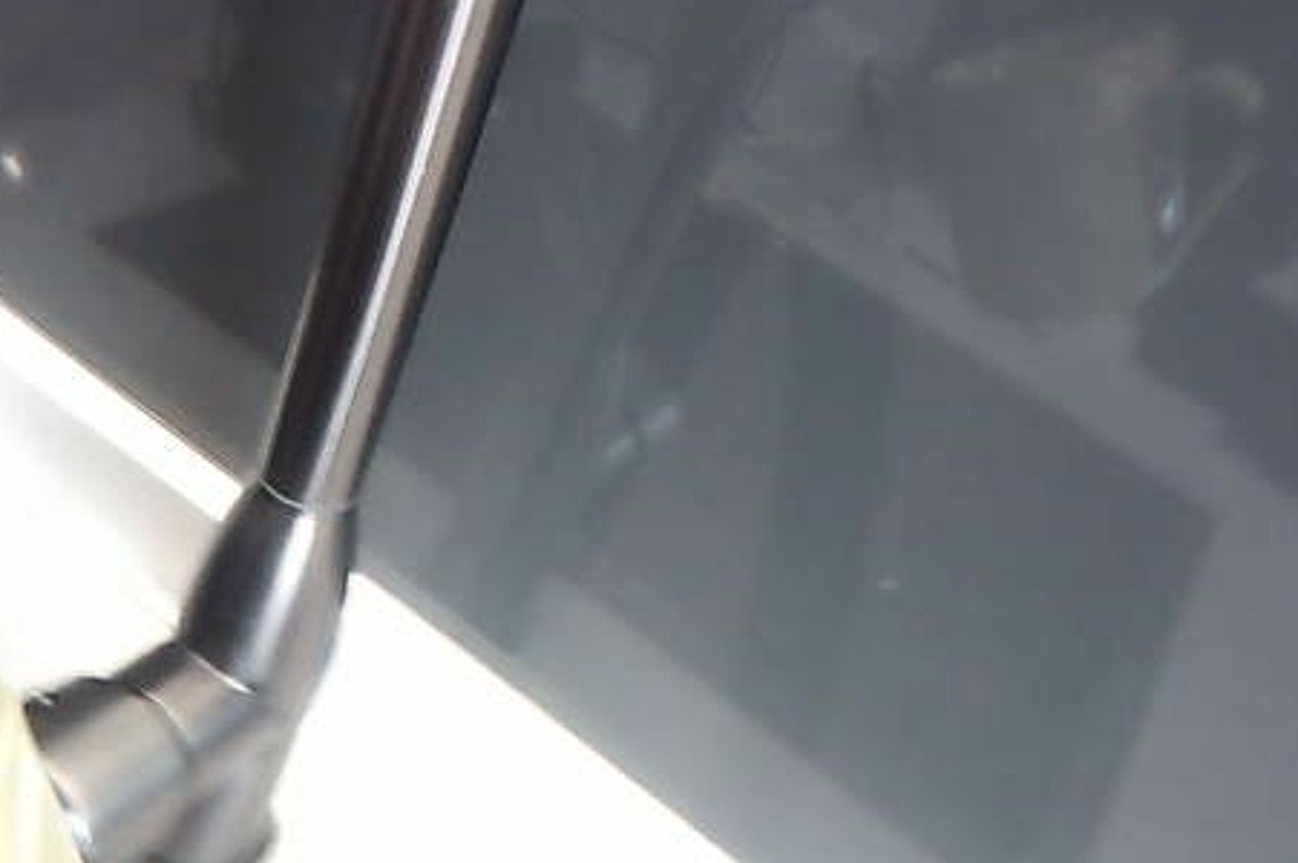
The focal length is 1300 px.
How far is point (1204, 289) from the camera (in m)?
0.268
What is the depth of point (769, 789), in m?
0.379
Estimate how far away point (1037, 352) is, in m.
0.290
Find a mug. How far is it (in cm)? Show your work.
Location: (1074, 208)
Edge pixels: (1078, 29), (1133, 303)
Apparent size = √((1133 - 1078)² + (303 - 29)²) = 279 px
Real size ≈ 5.6 cm
Depth = focal length · real size / apparent size = 1300 · 5.6 / 279 = 26.1 cm
